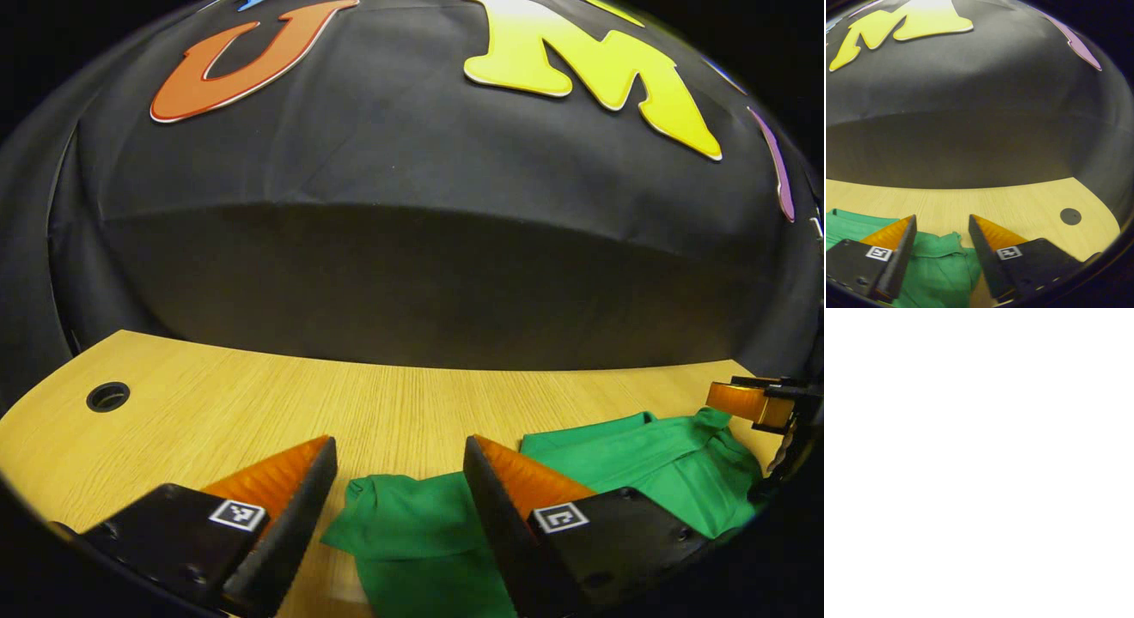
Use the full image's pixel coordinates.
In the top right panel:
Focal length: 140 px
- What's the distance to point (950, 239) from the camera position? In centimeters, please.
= 14.9
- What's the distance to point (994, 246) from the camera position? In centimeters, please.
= 8.0
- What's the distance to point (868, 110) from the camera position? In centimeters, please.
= 15.9
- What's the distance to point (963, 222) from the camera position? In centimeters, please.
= 18.9
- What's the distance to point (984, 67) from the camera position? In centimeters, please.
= 16.6
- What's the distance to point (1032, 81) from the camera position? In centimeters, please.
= 18.6
